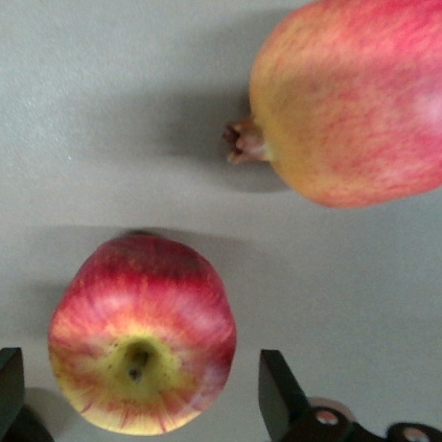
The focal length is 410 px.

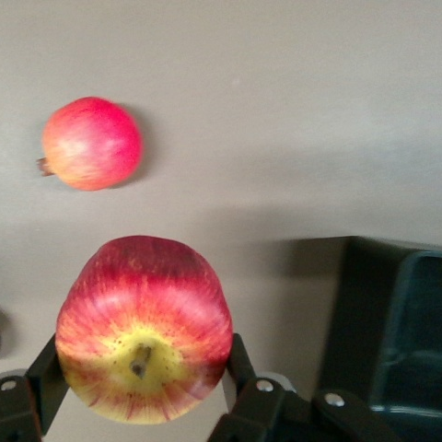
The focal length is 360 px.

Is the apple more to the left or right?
left

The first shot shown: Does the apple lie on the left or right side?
left

